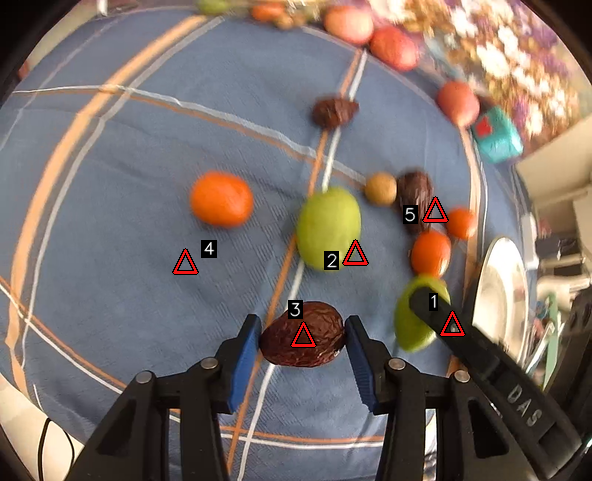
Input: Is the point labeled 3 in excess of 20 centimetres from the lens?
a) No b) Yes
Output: a)
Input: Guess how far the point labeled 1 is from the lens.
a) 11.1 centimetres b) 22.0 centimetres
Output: a)
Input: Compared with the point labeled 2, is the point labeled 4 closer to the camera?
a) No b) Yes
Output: b)
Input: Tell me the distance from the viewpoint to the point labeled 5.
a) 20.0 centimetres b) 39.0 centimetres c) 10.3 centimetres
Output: a)
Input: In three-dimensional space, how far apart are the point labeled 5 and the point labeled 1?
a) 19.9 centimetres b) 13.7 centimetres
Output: b)
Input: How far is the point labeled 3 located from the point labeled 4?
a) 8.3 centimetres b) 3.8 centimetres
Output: a)
